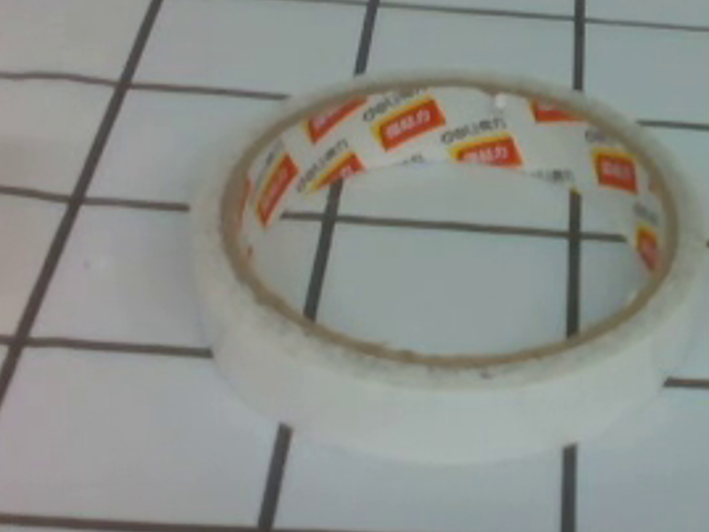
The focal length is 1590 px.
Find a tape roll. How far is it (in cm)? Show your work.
Pixel: (365, 396)
Opposite edges: (196, 267), (705, 267)
Span in pixels = 705 - 196 = 509 px
True span ≈ 9.2 cm
Depth = focal length × true span / span in pixels = 1590 × 9.2 / 509 = 28.7 cm
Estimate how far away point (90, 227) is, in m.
0.312
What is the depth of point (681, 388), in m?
0.295
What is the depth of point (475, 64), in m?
0.370
